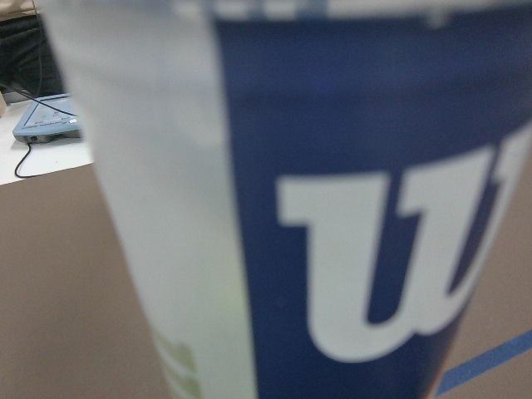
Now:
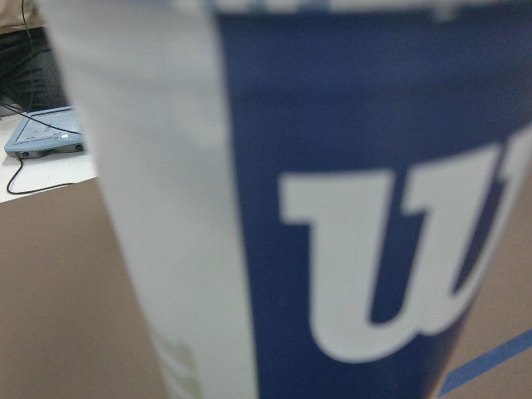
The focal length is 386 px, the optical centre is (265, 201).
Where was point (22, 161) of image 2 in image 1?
[31, 146]
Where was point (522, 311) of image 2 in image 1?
out of view
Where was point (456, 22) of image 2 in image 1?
moved
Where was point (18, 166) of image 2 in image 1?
[26, 151]
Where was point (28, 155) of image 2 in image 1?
[36, 139]
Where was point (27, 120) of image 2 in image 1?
[36, 105]
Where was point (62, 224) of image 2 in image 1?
[68, 206]
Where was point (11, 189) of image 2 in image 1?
[19, 173]
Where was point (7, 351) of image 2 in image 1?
[9, 330]
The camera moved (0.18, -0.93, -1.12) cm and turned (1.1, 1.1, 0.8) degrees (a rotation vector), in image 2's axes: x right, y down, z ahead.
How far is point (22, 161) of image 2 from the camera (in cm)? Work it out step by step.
Same point in image 1: (31, 146)
Lens distortion: small
Corrected for the turn = (31, 146) rotated by (-1.1, -1.1, -0.8) degrees = (21, 156)
Disparity in y = 156 − 161 = -5 px, too small to triangulate
Depth by eye ≈ 80.3 cm
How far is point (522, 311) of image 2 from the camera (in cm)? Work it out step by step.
Same point in image 1: out of view, so can't triangulate
Depth by eye ≈ 28.7 cm
